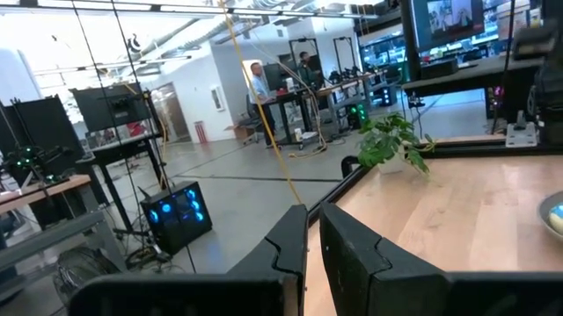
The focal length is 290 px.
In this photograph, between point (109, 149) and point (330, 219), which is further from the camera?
point (109, 149)

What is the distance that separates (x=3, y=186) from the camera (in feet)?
6.224

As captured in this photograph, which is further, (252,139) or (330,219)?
(252,139)

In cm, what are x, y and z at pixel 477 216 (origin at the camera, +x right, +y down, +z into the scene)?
(29.5, 8.5, 43.0)

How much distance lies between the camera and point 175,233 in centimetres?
232.0

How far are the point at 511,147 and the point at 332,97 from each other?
409.3 cm

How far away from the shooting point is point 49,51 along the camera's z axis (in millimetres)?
3871

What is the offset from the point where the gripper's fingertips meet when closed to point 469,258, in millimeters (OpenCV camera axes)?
(222, 103, 243)

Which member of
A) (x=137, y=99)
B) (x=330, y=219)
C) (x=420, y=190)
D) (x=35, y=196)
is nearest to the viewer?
(x=330, y=219)

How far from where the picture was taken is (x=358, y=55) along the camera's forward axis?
198.41 inches

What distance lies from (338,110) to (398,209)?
14.177ft

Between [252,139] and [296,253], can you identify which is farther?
[252,139]

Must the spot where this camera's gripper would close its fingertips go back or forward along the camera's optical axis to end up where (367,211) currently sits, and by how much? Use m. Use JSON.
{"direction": "forward", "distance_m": 0.418}

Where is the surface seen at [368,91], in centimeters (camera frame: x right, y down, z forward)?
(138.7, -114.0, 467.2)

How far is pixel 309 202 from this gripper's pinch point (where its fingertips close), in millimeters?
2486

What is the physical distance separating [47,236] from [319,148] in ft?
10.480

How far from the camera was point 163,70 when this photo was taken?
5.462 metres

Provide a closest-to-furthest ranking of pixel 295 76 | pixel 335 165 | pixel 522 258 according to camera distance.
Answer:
pixel 522 258, pixel 335 165, pixel 295 76

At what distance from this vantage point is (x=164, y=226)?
2254 millimetres

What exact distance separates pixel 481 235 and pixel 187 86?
5874 mm

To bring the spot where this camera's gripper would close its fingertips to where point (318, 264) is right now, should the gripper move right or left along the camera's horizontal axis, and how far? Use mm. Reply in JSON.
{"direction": "right", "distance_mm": 40}

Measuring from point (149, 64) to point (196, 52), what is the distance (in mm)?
901

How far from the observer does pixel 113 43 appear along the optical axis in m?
4.339

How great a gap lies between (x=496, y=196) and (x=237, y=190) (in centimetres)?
304.2

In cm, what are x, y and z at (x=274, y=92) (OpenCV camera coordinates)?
(-14.3, -110.4, 459.8)

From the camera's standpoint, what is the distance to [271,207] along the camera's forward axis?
2650 mm

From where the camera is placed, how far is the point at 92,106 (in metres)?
2.164
